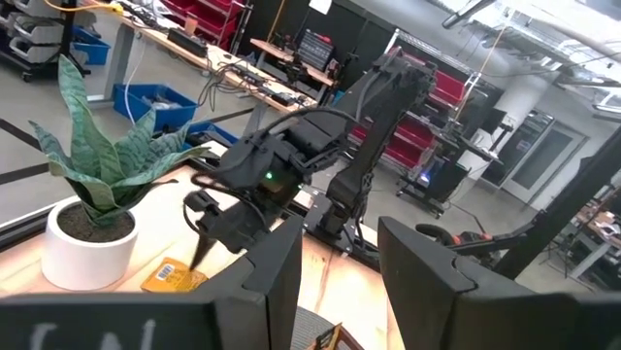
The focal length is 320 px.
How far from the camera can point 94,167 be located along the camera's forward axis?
13.26 inches

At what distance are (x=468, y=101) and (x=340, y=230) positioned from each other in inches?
164.62

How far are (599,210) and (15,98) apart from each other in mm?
5973

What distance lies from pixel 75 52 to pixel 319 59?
9.129ft

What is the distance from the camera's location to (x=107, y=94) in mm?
2544

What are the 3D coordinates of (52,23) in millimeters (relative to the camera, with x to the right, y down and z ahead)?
(-1921, -1135, 2296)

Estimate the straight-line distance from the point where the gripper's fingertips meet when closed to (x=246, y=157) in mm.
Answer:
274

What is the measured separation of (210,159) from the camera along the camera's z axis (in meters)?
0.759

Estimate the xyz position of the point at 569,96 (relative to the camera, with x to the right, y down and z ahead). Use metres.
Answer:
(3.523, -1.114, 4.274)

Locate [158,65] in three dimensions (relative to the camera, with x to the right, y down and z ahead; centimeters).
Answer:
(-179.5, -130.2, 362.4)

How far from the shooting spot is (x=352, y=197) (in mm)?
657

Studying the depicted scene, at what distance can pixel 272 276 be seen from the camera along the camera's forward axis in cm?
6.5

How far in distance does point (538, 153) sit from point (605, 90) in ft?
3.616

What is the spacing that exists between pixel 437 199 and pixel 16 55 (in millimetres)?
4260

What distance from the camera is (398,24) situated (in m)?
4.428

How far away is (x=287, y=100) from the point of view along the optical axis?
2008 mm

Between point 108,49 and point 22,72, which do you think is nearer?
point 22,72

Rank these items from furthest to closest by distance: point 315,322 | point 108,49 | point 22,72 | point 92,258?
point 108,49 → point 22,72 → point 315,322 → point 92,258

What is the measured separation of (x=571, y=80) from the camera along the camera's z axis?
13.883 ft

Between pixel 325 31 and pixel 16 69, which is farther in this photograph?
pixel 325 31

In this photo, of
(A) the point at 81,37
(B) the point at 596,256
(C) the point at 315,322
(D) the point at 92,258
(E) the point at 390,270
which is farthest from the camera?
(B) the point at 596,256

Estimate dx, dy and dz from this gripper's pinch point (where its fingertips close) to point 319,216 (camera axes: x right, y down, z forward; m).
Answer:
(0.006, 0.073, 0.649)

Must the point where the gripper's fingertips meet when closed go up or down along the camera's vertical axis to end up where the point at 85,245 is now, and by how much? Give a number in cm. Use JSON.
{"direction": "down", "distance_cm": 5.6}

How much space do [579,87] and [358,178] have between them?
517.9 centimetres

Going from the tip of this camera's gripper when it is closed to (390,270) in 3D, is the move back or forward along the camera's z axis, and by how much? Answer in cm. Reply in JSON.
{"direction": "back", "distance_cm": 1.7}

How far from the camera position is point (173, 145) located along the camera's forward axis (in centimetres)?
38.7

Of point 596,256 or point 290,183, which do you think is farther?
point 596,256
